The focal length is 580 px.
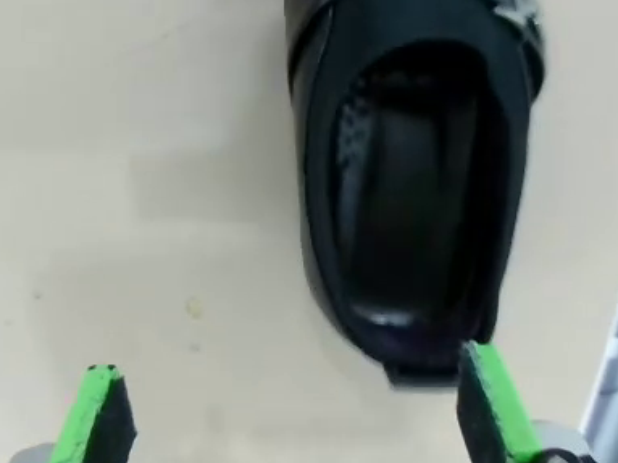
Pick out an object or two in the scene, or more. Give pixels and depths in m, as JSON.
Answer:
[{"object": "black shoe", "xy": [415, 160], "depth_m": 0.212}]

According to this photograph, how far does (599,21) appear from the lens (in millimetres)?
229

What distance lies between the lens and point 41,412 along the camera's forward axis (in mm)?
290

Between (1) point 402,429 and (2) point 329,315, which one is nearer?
(2) point 329,315

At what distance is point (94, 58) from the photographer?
0.733ft

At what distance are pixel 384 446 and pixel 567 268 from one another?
138mm

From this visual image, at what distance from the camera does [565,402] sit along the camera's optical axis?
309 mm

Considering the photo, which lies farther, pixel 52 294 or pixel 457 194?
pixel 52 294

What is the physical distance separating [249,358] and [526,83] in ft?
0.609

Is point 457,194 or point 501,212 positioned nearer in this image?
point 501,212

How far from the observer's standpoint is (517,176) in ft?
0.564

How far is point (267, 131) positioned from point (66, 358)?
15.5 cm

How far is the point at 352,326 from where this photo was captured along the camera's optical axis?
17.6 cm

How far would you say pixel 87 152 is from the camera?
238mm

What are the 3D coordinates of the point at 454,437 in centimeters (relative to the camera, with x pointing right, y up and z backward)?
(8.3, -11.7, -31.2)

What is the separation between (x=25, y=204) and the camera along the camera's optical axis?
0.245 metres

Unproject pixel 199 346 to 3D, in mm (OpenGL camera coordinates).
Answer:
(-53, -56, -278)

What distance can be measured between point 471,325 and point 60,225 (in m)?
0.182
